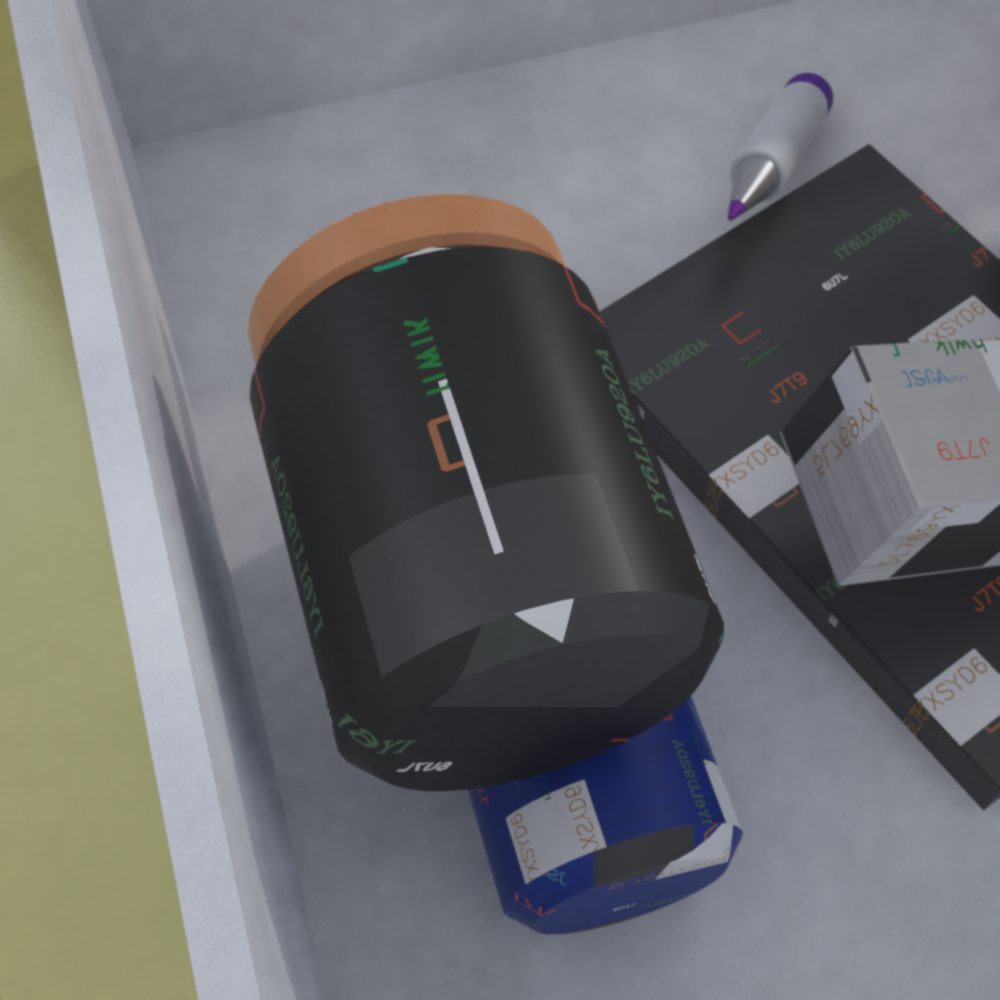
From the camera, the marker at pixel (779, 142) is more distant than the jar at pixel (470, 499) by 184 millimeters.
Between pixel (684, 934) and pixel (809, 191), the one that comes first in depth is pixel (684, 934).
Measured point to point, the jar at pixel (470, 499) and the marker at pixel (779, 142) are 235 millimeters apart.
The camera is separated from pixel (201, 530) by 362 millimeters.
